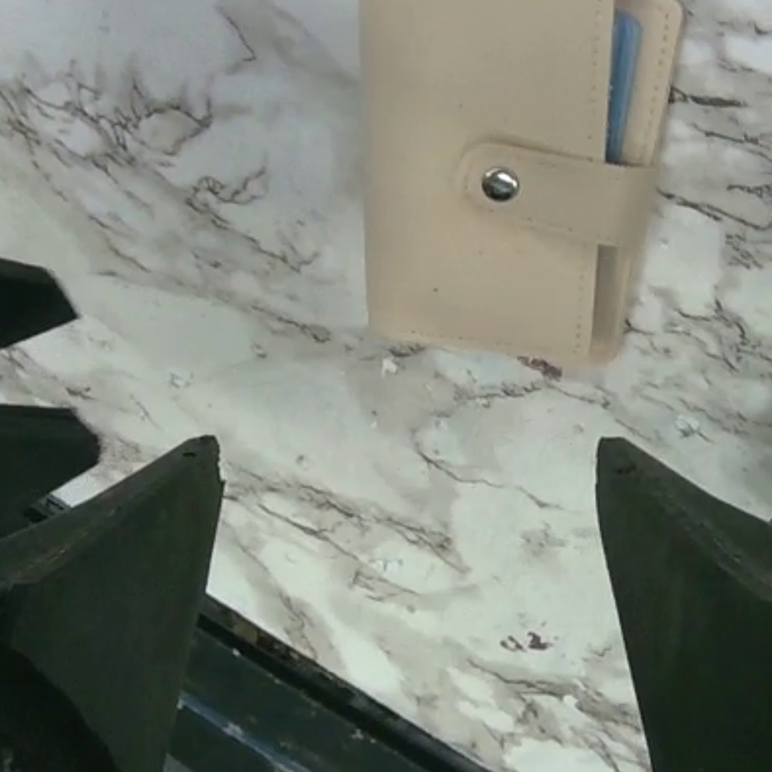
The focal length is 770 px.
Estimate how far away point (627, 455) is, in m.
0.13
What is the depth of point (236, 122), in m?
0.25
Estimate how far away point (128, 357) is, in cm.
31.3
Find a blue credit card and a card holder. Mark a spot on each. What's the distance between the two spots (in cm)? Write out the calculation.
Blue credit card: pixel (624, 55), depth ≈ 19.7 cm
Card holder: pixel (502, 224), depth ≈ 21.5 cm
Difference across the image ≈ 5.0 cm
Depth difference = 21.5 − 19.7 = 1.8 cm
Straight-line distance = √(difference across the image² + depth difference²) = √(5.0² + 1.8²) = 5.3 cm
